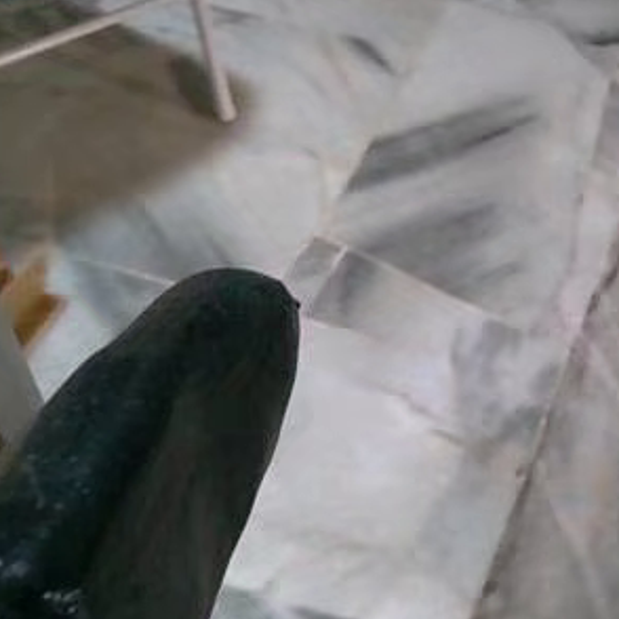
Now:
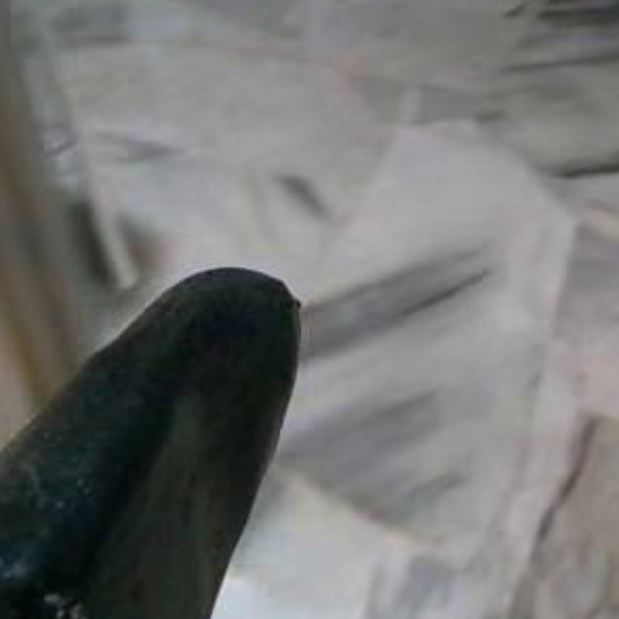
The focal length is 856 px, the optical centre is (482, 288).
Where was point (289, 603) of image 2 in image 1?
[388, 350]
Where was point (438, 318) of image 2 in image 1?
[494, 150]
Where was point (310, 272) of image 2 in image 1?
[381, 112]
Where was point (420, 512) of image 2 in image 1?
[489, 291]
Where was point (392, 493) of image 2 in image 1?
[465, 277]
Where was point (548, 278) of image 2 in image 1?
[586, 123]
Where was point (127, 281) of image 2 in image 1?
[229, 114]
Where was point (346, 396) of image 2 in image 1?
[421, 206]
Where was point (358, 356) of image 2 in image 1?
[429, 176]
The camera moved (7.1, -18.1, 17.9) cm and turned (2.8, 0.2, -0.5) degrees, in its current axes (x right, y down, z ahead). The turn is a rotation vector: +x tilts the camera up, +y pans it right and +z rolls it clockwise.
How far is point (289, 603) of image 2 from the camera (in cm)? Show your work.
In image 1: (388, 350)
Lens distortion: small
Corrected for the turn = (388, 350) rotated by (-2.8, -0.2, 0.5) degrees = (384, 391)
Shift in y = 391 - 603 = -212 px
Pixels from centre = 391 - 288 = 103 px
Depth = (focal length * move down - pixels from centre * move ahead) / shift = (856 * (-18.1) - 103 * 17.9) / (-212) = (-15493.6 - 1843.7) / (-212) = -17337.3 / (-212) = 81.8 cm
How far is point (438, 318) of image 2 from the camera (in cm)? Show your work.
In image 1: (494, 150)
Lens distortion: small
Corrected for the turn = (494, 150) rotated by (-2.8, -0.2, 0.5) degrees = (492, 193)
Shift in y = 193 - 318 = -125 px
Pixels from centre = 193 - 288 = -95 px
Depth = (focal length * move down - pixels from centre * move ahead) / shift = (856 * (-18.1) - (-95) * 17.9) / (-125) = (-15493.6 - (-1700.5)) / (-125) = -13793.1 / (-125) = 110.3 cm
